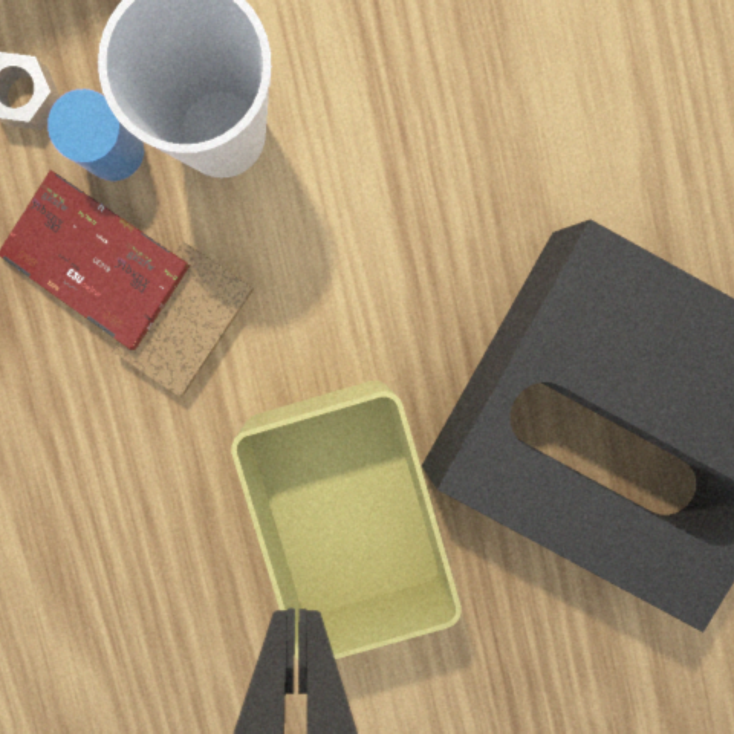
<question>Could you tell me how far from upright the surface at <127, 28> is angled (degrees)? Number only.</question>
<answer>6</answer>
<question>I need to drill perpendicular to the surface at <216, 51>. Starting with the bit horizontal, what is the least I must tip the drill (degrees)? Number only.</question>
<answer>6</answer>
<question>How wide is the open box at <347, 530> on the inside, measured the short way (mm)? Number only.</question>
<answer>78</answer>
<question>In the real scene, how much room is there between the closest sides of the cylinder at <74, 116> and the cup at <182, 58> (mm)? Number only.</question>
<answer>14</answer>
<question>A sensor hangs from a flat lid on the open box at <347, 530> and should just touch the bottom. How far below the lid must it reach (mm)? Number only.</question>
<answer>52</answer>
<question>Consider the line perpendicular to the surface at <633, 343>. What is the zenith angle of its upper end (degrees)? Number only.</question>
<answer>0</answer>
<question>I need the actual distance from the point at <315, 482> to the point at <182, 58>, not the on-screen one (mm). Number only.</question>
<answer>221</answer>
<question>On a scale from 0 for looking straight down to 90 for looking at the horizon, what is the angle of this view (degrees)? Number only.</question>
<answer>6</answer>
